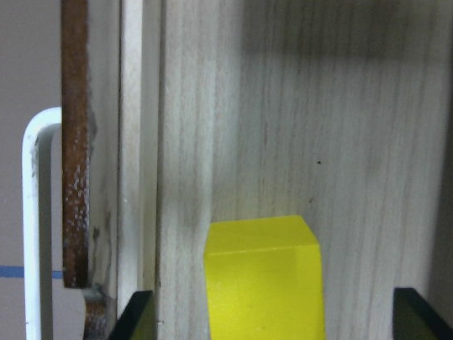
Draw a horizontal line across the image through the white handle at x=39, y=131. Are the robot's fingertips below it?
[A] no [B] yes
B
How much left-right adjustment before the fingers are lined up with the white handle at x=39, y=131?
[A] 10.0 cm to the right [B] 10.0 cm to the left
B
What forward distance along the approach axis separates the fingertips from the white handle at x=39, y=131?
1.7 cm
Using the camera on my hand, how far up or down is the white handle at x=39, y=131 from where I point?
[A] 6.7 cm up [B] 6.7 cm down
A
